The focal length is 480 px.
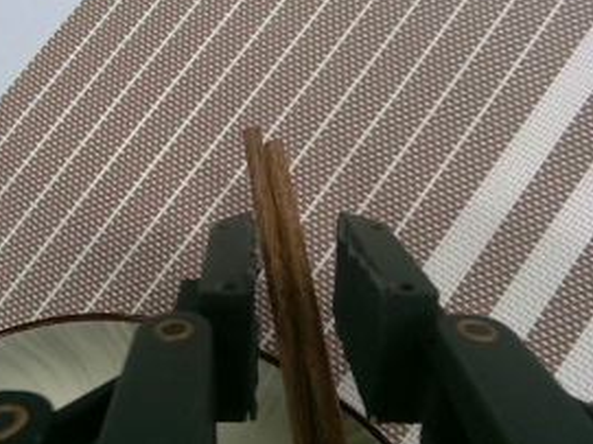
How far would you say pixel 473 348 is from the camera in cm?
6.9

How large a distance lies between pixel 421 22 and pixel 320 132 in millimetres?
51

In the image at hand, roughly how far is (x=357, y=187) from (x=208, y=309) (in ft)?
0.285

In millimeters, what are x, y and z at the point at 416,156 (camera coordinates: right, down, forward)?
(37, -21, 153)

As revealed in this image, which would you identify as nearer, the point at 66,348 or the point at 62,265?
the point at 66,348

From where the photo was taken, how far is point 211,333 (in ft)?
0.231

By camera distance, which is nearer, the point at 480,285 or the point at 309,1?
the point at 480,285

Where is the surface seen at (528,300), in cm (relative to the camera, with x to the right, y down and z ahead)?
(6.7, 2.3, 14.3)

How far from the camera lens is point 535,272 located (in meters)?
0.145

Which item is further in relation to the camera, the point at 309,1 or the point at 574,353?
the point at 309,1

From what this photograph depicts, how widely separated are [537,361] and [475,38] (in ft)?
0.411

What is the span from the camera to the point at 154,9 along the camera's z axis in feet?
0.548

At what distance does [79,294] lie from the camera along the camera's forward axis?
14.7 centimetres

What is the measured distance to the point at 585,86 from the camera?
0.512 feet

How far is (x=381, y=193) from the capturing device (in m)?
0.151

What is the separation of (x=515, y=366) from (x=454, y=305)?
80 millimetres

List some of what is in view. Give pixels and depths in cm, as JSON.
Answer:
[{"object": "striped mat", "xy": [449, 97], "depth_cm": 15.7}]

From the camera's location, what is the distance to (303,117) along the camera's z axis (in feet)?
0.514
